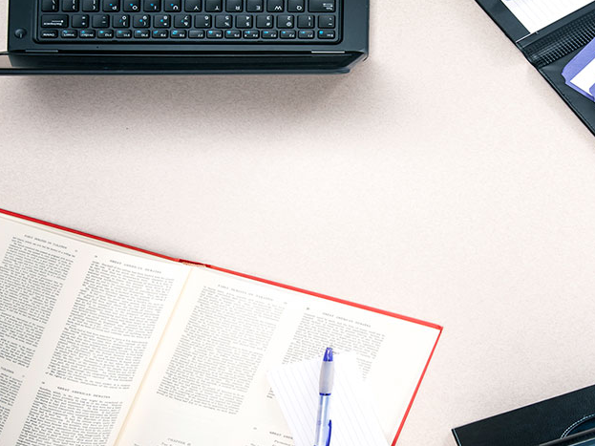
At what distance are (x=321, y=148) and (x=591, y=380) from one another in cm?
42

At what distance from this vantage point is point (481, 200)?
2.79ft

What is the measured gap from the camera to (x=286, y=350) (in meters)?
0.87

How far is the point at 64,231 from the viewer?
91 centimetres

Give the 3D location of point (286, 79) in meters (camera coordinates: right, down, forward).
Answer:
(-0.01, -0.17, 0.91)

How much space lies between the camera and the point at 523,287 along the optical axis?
2.74 ft

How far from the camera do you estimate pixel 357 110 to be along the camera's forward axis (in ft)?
2.89

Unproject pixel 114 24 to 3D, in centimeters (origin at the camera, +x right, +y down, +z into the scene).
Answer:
(-20, -22, 87)

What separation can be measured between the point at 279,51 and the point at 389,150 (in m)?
0.17

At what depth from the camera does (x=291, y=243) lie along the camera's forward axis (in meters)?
0.88

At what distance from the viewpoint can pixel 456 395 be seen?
837 mm

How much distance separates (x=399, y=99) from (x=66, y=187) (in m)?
0.41

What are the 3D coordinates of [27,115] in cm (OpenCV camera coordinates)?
(-32, -13, 95)

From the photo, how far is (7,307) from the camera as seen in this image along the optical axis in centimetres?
93

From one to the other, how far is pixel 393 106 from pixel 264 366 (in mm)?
341

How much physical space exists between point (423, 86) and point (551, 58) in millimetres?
154

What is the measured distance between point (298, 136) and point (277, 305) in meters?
0.20

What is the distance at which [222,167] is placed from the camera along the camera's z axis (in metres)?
0.90
